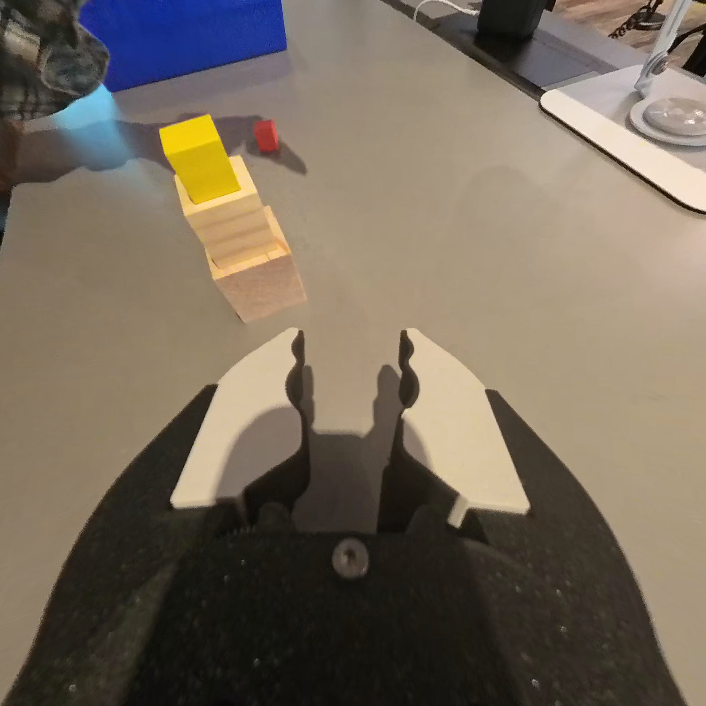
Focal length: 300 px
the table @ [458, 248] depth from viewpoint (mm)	244
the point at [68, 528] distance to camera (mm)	168
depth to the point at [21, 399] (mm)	208
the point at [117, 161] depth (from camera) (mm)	339
